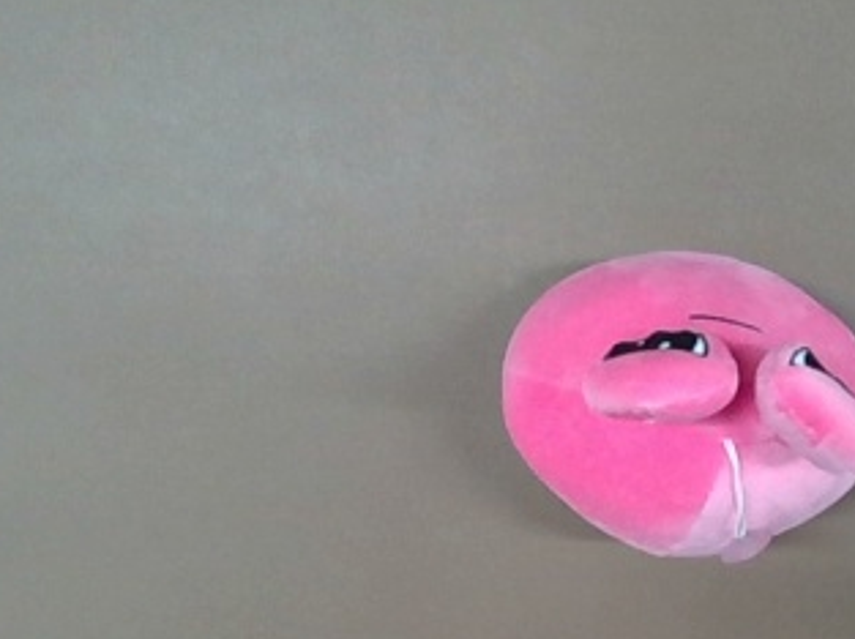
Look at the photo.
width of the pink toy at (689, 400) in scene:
16.5 cm
